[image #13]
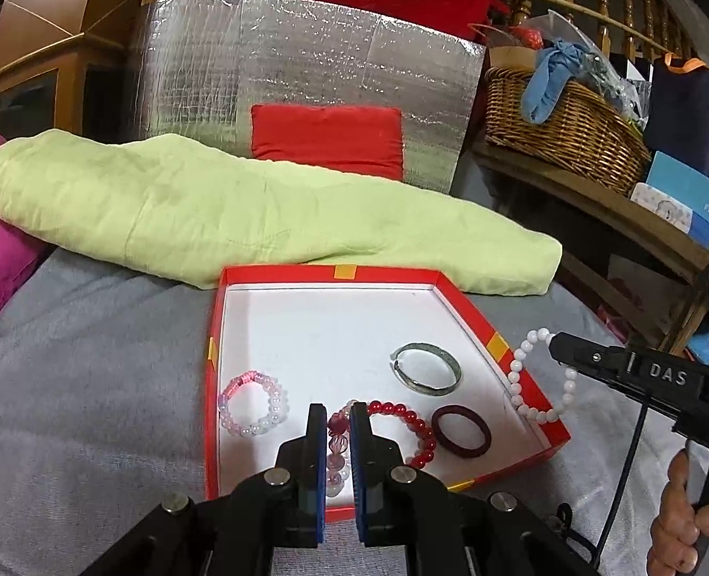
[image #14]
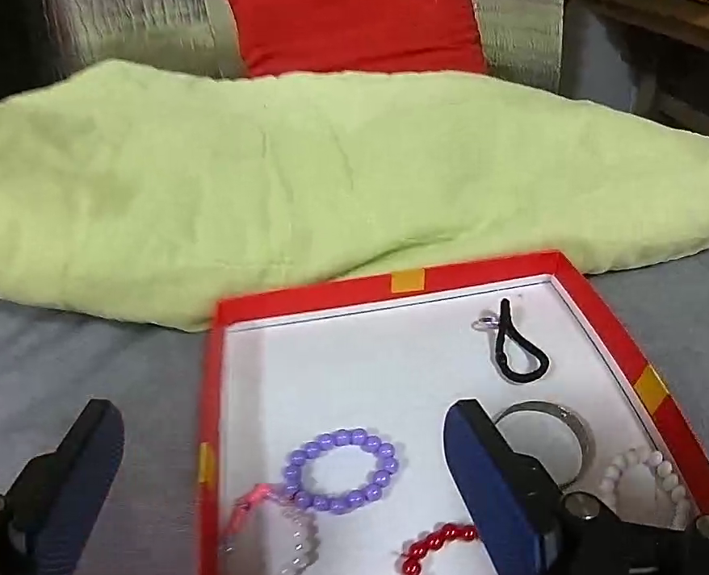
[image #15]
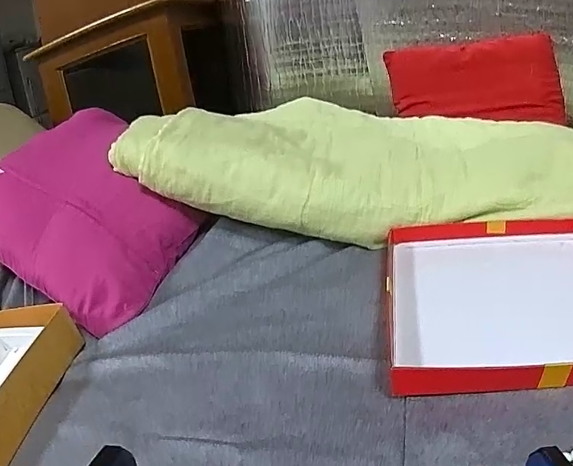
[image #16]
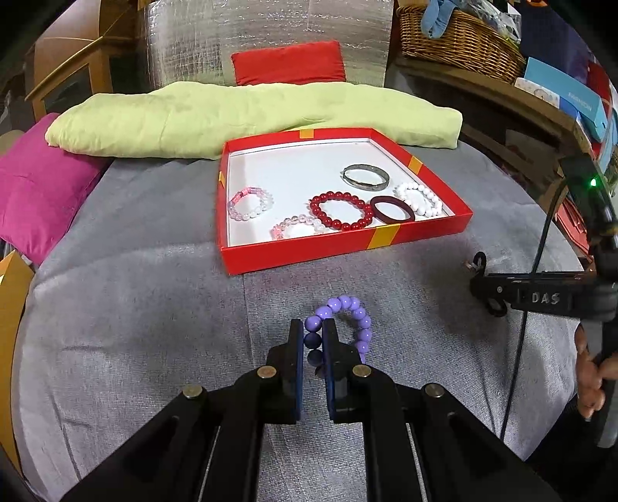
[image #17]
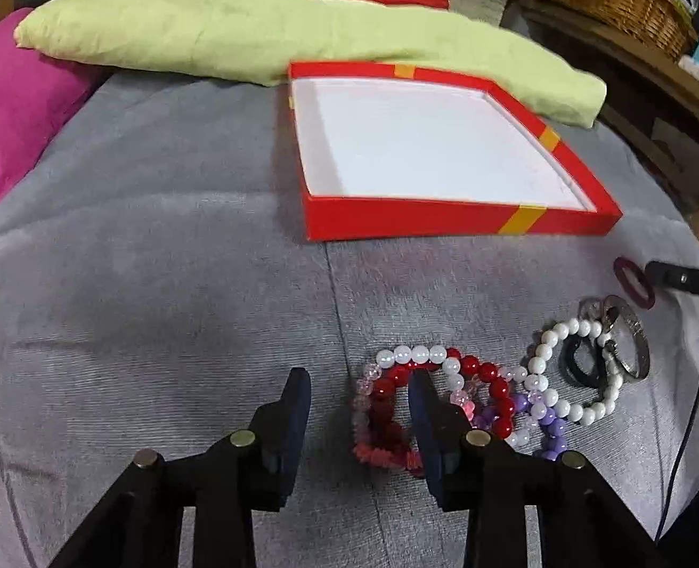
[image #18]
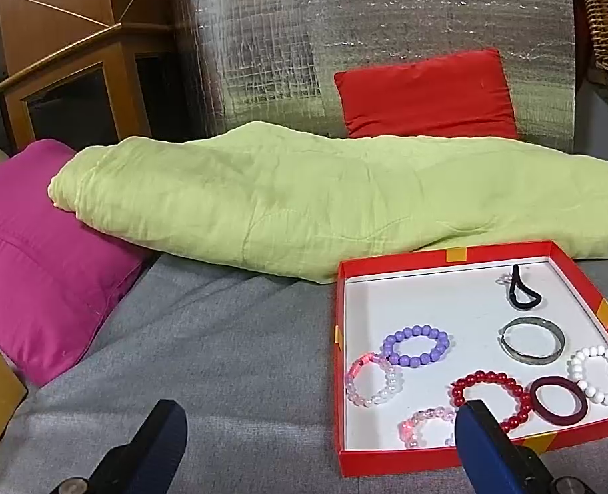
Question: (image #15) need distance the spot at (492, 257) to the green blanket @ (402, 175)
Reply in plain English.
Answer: Between the spot at (492, 257) and the green blanket @ (402, 175), the distance is 0.16 m.

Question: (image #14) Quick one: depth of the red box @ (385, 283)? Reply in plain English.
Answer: The red box @ (385, 283) appears at a camera distance of 0.35 m.

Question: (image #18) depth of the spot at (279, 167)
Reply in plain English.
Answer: The depth of the spot at (279, 167) is 0.60 m.

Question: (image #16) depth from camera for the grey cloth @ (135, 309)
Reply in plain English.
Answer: Looking through the camera, the grey cloth @ (135, 309) is about 0.16 m away.

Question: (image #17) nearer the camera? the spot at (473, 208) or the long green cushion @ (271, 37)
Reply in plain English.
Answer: Of the long green cushion @ (271, 37) and the spot at (473, 208), the one nearer the lens is the spot at (473, 208).

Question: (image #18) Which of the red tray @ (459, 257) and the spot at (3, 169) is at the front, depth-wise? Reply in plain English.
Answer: Looking at the red tray @ (459, 257) and the spot at (3, 169), the camera sits closer to the red tray @ (459, 257).

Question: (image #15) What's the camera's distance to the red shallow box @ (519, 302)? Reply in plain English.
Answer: The red shallow box @ (519, 302) lies at roughly 0.41 m from the camera.

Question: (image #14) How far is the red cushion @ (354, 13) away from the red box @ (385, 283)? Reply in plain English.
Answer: The red box @ (385, 283) lies at a distance from the red cushion @ (354, 13) of about 0.57 m.

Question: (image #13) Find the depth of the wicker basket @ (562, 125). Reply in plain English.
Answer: The photo places the wicker basket @ (562, 125) at a depth of 0.56 m.

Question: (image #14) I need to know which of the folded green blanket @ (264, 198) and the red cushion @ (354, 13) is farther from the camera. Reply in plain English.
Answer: Given the folded green blanket @ (264, 198) and the red cushion @ (354, 13), the farther one from the lens is the red cushion.

